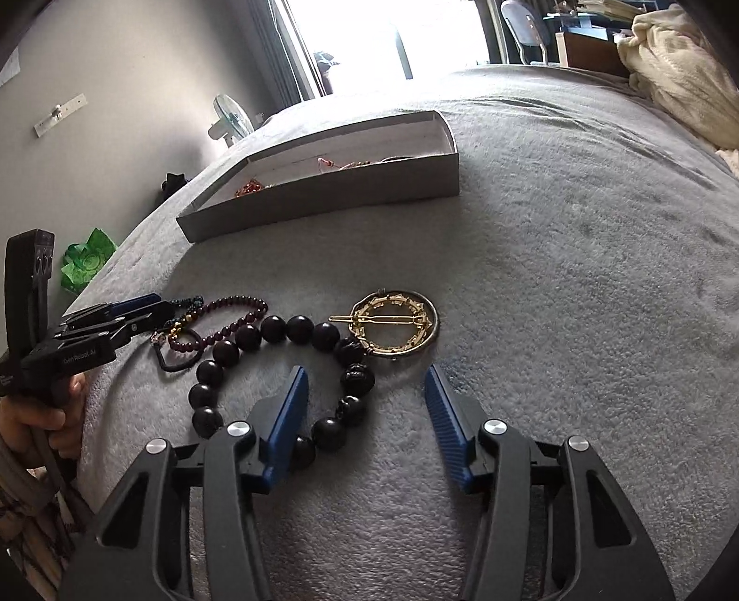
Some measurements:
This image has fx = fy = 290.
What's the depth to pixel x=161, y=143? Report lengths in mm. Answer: 1225 millimeters
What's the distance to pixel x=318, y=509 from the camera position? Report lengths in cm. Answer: 8.4 centimeters
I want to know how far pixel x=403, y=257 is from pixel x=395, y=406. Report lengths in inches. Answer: 3.8 inches
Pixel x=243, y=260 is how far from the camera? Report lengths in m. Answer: 0.224 meters
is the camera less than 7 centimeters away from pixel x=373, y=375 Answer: nope
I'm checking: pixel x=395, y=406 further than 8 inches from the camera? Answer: nope
